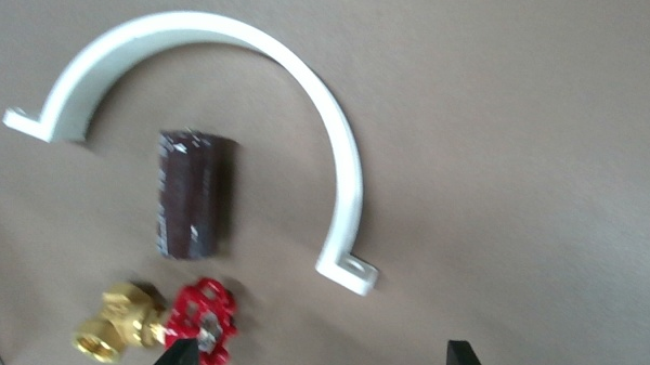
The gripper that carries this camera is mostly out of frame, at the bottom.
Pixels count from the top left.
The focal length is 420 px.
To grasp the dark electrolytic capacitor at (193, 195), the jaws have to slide left.
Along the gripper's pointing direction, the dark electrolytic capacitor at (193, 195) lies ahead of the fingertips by 1.7 in.
